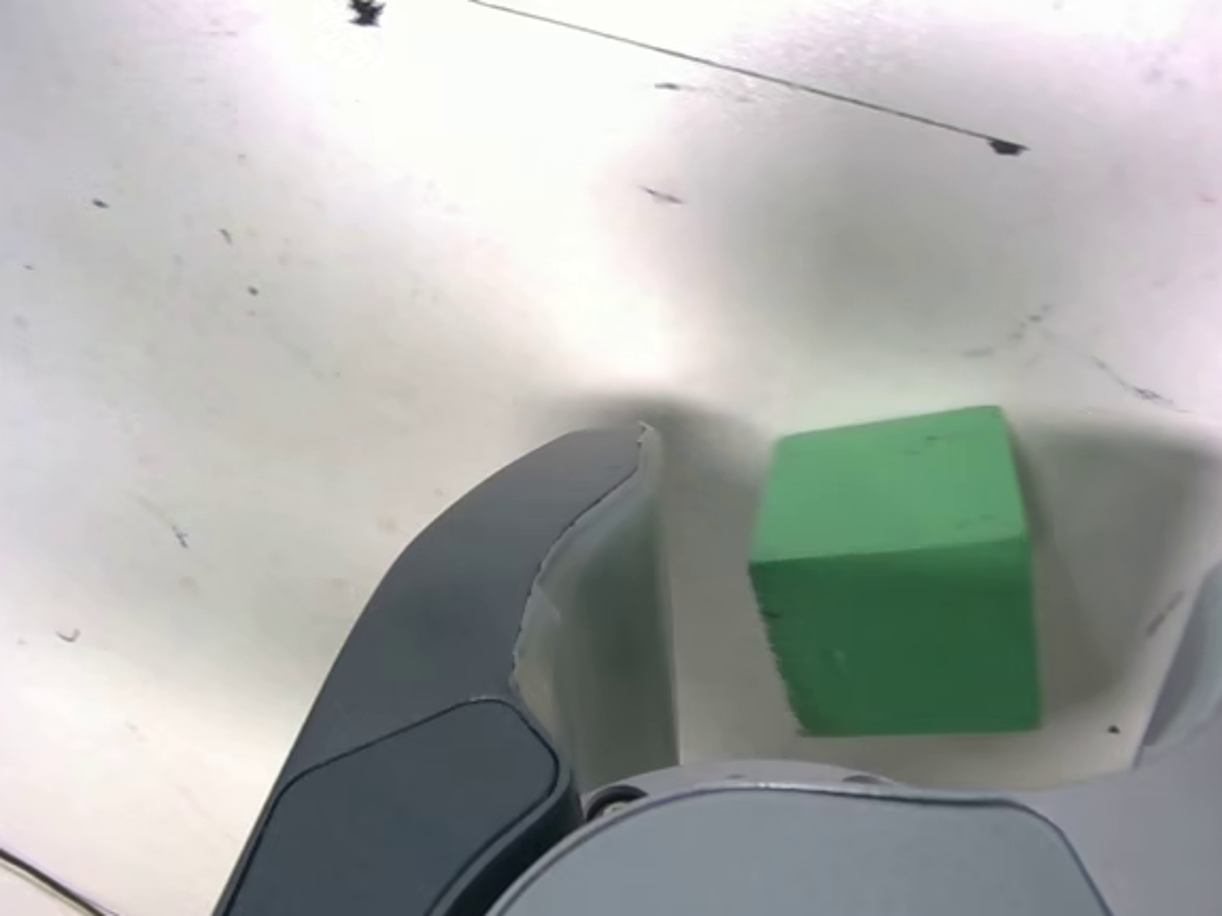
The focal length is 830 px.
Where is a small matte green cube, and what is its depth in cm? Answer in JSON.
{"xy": [893, 557], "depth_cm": 12.0}
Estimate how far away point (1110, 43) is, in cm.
11.1
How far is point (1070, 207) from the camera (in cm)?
12.3
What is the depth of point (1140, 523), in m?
0.149
